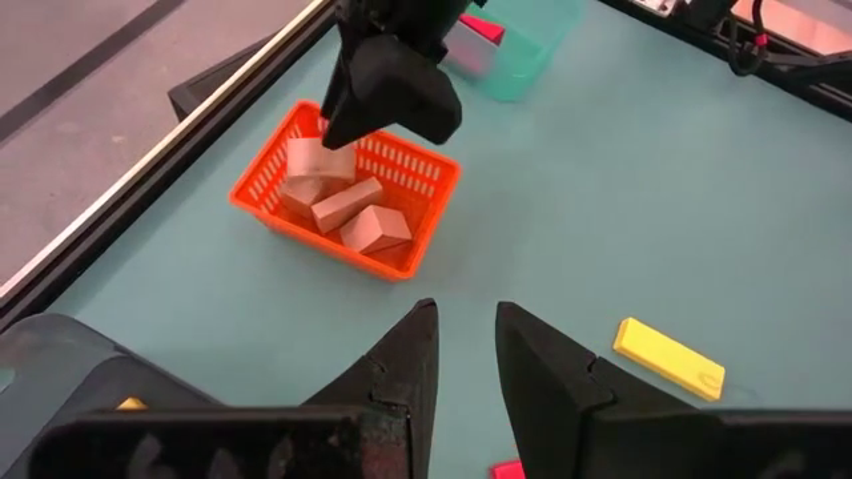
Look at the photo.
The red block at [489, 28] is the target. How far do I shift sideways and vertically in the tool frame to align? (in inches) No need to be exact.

Move the gripper 2 inches to the right and 5 inches up.

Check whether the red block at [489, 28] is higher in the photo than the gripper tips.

Yes.

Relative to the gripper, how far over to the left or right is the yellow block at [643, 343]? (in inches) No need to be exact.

7 inches to the right.

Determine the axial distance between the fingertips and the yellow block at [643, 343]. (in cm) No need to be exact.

It's 21 centimeters.

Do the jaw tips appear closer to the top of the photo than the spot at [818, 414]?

Yes.

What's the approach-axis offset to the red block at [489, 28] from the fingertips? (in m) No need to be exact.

0.42 meters forward.

